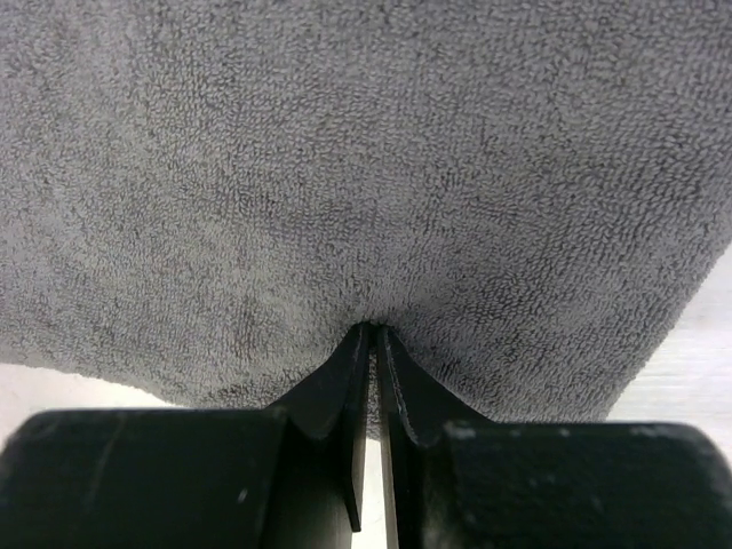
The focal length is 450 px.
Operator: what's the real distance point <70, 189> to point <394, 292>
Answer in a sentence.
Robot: That's roughly 11.1 cm.
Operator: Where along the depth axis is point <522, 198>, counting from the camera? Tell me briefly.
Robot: About 12.5 cm.
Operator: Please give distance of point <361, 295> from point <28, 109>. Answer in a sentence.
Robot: That's roughly 11.7 cm.
